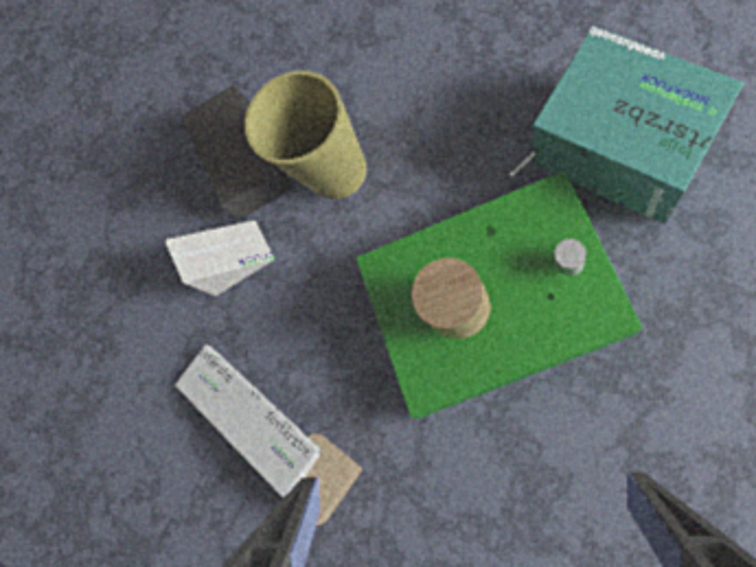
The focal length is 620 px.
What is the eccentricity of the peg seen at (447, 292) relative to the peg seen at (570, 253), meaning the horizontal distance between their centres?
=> About 0.095 meters
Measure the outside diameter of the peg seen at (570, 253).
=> About 0.022 meters
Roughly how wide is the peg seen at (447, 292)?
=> About 0.051 meters
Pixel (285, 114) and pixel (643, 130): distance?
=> About 0.294 meters
